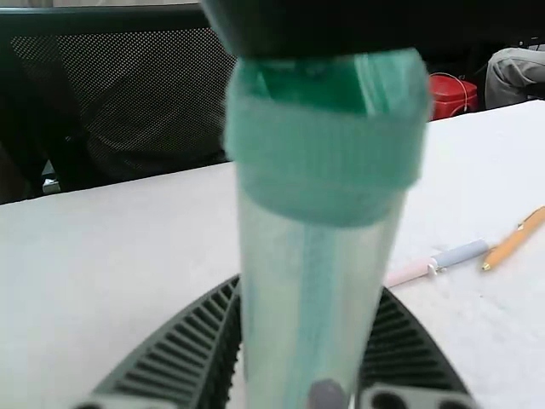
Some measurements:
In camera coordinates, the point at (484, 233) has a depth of 37.1cm.
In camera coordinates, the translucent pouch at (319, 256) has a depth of 8.7cm.
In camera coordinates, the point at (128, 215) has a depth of 41.0cm.
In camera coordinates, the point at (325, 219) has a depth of 8.2cm.
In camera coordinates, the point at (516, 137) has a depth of 54.6cm.
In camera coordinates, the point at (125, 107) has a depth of 57.5cm.
